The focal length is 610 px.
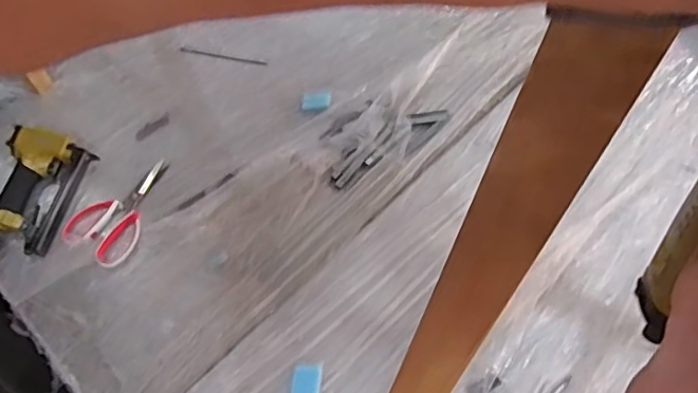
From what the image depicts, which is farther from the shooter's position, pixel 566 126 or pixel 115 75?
pixel 115 75

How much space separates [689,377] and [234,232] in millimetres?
778

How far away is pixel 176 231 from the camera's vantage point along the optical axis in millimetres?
918

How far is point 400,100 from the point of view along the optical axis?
1.002m

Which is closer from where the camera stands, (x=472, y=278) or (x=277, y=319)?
(x=472, y=278)

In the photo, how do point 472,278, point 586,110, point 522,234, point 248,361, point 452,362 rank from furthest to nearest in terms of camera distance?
1. point 248,361
2. point 452,362
3. point 472,278
4. point 522,234
5. point 586,110

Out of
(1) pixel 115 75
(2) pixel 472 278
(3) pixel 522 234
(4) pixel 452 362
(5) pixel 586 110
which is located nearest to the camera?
(5) pixel 586 110

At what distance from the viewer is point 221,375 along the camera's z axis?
0.827 m

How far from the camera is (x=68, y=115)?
1.017 meters

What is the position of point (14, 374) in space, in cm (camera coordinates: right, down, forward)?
(-76.2, 40.5, 138.7)

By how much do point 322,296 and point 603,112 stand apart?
668mm

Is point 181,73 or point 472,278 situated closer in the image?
point 472,278

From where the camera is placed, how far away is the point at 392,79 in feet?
3.330

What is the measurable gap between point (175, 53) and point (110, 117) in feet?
0.559

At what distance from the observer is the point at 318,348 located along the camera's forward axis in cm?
83.9

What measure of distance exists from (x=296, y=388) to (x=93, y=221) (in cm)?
40.2

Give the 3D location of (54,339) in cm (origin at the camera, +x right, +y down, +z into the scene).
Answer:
(-41.3, 20.0, 85.3)

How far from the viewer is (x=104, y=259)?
0.896 metres

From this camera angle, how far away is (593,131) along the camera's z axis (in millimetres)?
257

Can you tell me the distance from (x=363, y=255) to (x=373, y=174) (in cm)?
13.7

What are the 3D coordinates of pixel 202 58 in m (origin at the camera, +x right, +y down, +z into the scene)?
(-0.263, -0.248, 1.083)

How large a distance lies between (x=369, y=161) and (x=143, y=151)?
371 millimetres

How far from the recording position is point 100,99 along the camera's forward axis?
103.3 centimetres
